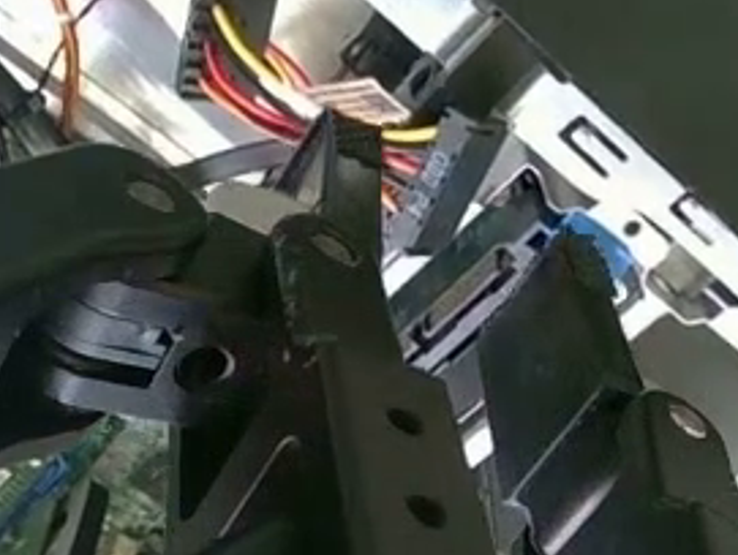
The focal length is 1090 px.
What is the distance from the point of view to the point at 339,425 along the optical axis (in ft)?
0.280

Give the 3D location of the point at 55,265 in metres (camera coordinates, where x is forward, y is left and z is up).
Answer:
(0.095, 0.027, 0.001)

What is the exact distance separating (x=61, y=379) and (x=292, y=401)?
2.4cm

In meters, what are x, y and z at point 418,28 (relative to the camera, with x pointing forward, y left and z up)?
(0.167, -0.008, 0.038)

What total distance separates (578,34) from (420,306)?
0.072 metres

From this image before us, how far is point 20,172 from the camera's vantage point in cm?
10.2

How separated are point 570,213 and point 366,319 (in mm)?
97

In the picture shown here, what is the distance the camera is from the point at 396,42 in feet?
0.994

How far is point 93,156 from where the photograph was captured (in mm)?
110

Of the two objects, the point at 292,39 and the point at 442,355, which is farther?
the point at 292,39

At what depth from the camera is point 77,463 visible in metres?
0.400

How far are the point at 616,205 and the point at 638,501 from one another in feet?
0.301

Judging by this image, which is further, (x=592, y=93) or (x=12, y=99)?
(x=12, y=99)

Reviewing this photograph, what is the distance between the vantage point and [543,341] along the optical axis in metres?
0.143

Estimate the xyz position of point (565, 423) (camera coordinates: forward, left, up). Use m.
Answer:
(0.128, -0.023, -0.017)

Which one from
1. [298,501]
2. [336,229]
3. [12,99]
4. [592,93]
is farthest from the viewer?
[12,99]

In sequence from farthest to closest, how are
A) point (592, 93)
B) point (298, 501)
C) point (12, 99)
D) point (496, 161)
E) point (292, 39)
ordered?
point (292, 39) → point (12, 99) → point (496, 161) → point (592, 93) → point (298, 501)

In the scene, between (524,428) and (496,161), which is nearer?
(524,428)

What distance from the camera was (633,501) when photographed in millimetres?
110

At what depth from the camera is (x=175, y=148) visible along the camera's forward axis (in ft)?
1.189

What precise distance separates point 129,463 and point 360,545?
0.353 m

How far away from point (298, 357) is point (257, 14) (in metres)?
0.117

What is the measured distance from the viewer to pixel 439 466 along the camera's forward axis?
86mm
